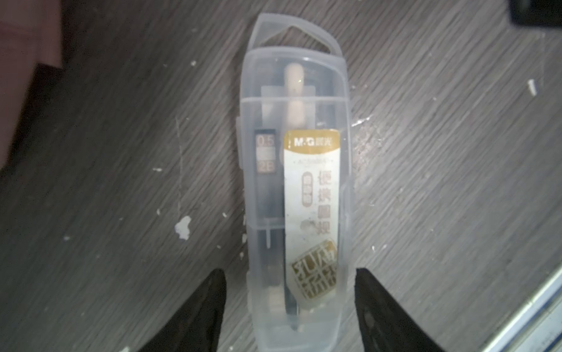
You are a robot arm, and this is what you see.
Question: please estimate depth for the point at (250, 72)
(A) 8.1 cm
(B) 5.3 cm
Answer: A

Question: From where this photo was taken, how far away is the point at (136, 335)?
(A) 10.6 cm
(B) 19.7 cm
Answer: A

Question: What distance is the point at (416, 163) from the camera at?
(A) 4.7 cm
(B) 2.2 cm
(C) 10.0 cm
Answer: C

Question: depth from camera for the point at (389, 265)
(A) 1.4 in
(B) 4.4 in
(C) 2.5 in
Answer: B

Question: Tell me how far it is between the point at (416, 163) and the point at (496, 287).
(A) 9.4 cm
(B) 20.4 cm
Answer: A

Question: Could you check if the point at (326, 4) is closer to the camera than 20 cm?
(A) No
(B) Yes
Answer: B

